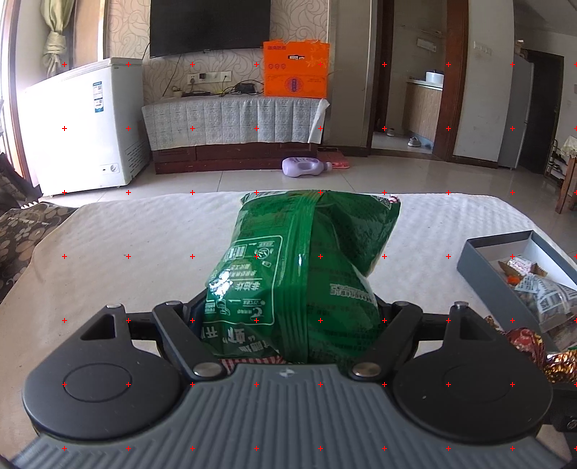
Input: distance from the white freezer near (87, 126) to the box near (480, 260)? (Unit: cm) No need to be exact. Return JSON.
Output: {"result_cm": 195}
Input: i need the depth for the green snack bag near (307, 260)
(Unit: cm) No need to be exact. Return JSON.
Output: {"result_cm": 10}
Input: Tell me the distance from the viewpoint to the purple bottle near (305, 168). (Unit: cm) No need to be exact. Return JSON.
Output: {"result_cm": 173}
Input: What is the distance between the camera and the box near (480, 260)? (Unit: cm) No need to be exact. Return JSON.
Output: {"result_cm": 24}
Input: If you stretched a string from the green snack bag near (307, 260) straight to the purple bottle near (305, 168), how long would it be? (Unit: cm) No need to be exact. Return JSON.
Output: {"result_cm": 168}
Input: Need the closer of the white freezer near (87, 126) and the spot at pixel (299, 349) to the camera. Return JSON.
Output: {"result": "spot at pixel (299, 349)"}
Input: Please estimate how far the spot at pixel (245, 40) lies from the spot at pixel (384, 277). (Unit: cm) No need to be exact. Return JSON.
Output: {"result_cm": 204}
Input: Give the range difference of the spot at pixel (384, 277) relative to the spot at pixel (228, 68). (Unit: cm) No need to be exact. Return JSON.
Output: {"result_cm": -154}
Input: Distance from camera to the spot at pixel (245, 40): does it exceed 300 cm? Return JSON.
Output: {"result": false}
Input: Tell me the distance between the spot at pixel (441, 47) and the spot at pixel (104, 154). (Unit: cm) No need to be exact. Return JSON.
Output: {"result_cm": 429}
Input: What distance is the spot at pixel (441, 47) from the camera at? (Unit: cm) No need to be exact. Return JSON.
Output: {"result_cm": 280}
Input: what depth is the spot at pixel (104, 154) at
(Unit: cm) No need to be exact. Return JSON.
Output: {"result_cm": 140}
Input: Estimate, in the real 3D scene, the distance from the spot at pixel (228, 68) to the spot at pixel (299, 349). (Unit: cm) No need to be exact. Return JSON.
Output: {"result_cm": 220}
